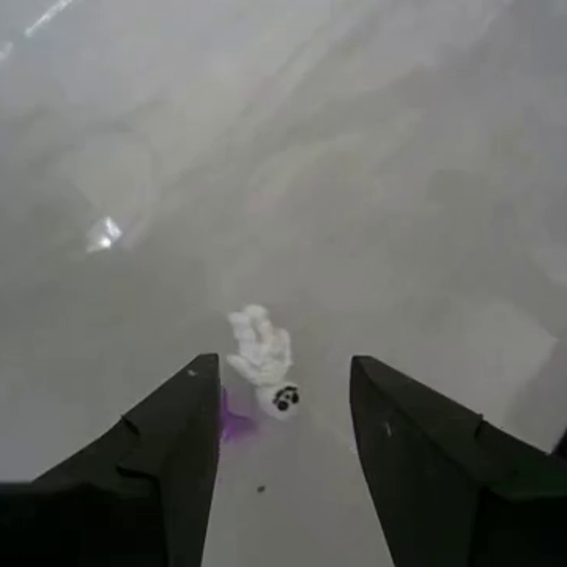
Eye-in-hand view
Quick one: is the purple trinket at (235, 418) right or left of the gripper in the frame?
left
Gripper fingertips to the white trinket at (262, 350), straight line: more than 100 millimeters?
No.
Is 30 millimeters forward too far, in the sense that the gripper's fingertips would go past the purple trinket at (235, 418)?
No.
